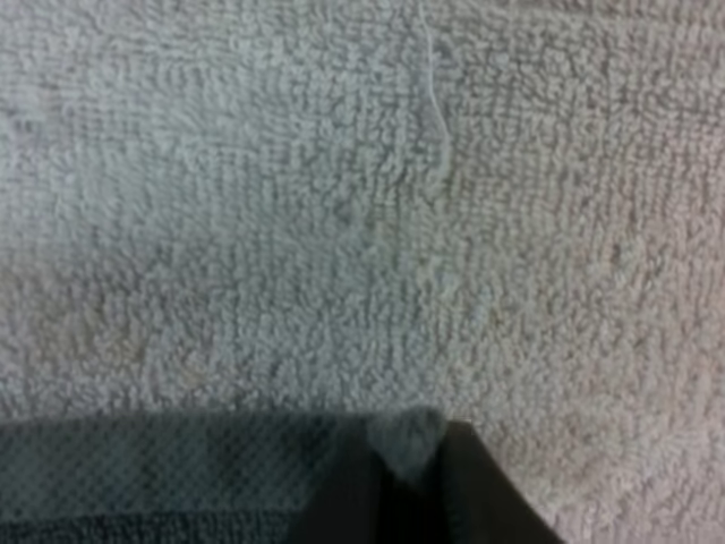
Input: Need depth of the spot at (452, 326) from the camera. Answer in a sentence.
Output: It's 0.128 metres away.
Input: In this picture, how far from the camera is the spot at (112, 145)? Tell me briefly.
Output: Roughly 0.117 metres from the viewpoint.
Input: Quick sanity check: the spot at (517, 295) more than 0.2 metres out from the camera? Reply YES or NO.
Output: NO
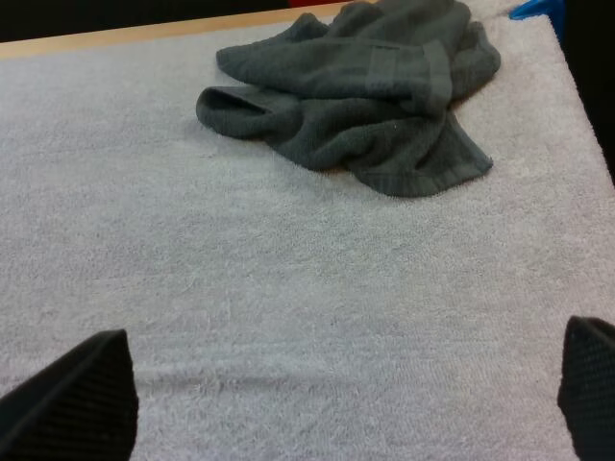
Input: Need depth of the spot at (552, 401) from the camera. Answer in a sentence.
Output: It's 0.327 metres away.
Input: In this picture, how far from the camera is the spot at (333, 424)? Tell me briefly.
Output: Roughly 0.338 metres from the viewpoint.
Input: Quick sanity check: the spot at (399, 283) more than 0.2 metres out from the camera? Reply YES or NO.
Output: YES
